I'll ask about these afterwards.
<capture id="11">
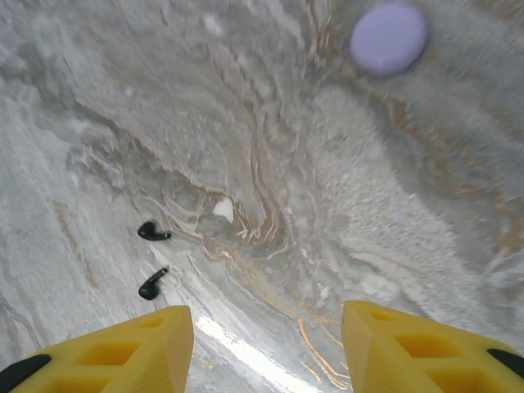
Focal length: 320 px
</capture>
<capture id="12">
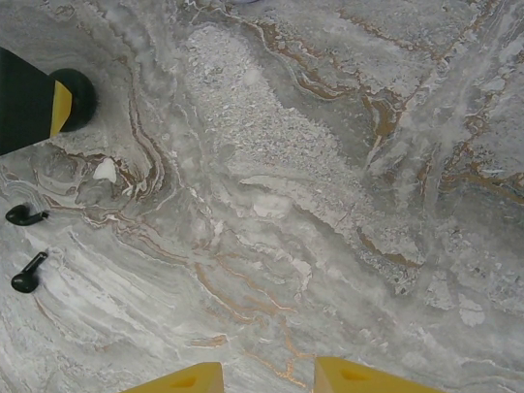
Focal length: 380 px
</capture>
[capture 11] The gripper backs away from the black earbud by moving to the right.
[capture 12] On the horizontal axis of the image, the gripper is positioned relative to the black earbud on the right.
